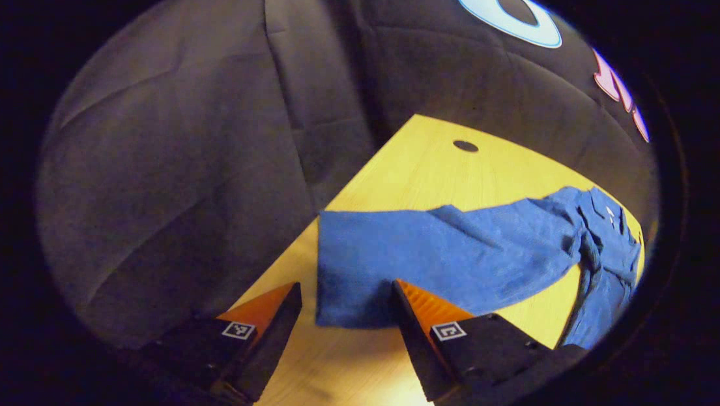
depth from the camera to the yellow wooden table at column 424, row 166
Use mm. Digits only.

301

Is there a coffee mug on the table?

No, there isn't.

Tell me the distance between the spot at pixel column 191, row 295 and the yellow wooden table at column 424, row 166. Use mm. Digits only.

803

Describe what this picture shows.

A wide-angle view shows a gripper with two orange-and-black fingers over a yellow wooden table where a blue garment is laid out, with dark fabric behind it.

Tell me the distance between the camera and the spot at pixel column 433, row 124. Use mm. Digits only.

451

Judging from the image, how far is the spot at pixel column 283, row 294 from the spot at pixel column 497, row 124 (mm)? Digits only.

568

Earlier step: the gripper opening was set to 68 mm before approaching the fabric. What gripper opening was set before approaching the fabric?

68 mm

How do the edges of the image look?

Dark and curved, like a fisheye view.

